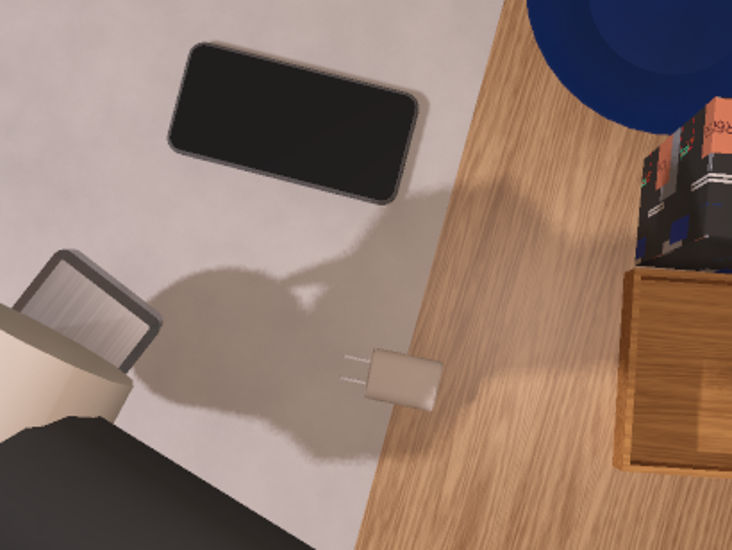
1. Tell me the distance between the charger near (x=400, y=379) and the spot at (x=675, y=206). Report lengths in centimetres.
It comes to 19.4 cm.
2. Say how far the phone near (x=293, y=124) is from the spot at (x=274, y=508). Report lengths in centimetres.
~22.7 cm
3. Estimate the distance between the camera and the spot at (x=675, y=206). Report lengths in centimetres.
I'd say 74.1 cm.
4. For this photo, is the spot at (x=199, y=500) or the charger near (x=400, y=379) closer to the camera?
The closer one is the spot at (x=199, y=500).
